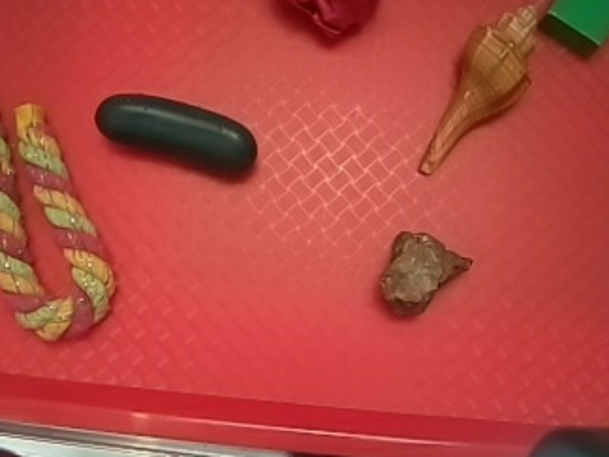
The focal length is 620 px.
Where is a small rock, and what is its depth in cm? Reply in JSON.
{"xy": [420, 273], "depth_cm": 24.8}
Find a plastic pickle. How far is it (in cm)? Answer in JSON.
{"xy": [177, 134], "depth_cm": 26.6}
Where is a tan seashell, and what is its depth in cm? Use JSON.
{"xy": [484, 85], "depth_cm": 26.5}
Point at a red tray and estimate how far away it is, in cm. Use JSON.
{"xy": [258, 341], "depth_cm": 27.9}
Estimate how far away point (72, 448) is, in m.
0.279
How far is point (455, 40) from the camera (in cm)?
28.6
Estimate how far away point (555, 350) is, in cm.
27.3
